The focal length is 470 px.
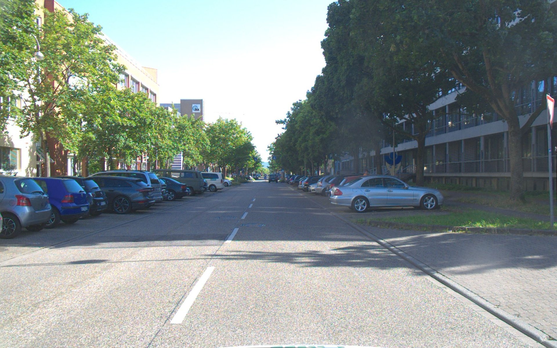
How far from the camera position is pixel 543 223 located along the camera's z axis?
38.3 ft

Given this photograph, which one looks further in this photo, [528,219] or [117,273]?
[528,219]

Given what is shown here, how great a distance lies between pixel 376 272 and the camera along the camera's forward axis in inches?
298

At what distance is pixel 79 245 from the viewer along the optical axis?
1074 cm

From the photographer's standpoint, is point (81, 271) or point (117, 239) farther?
point (117, 239)

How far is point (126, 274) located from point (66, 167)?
36.5 meters

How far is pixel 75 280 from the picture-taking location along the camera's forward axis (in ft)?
22.8

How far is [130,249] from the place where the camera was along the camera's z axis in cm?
1006

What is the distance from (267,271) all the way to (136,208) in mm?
13010

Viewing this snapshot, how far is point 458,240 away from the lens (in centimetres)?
1025

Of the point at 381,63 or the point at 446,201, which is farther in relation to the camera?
the point at 446,201

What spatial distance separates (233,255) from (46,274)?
322 cm

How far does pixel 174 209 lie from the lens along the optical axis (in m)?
22.2

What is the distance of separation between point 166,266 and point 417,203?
542 inches

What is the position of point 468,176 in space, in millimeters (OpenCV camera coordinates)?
(16962, 464, 42844)

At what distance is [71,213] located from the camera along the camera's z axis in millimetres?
13869

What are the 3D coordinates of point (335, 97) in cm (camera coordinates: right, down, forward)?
(306, -409, 2748)

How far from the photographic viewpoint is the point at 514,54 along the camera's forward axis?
14730 millimetres

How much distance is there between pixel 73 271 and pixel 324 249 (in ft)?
15.9

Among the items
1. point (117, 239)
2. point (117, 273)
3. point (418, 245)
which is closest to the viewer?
point (117, 273)

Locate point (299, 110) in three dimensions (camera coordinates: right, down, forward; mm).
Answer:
(1934, -6907, 56421)

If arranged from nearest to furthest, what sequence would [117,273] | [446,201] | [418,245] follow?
1. [117,273]
2. [418,245]
3. [446,201]

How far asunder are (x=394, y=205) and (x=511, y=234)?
897 cm
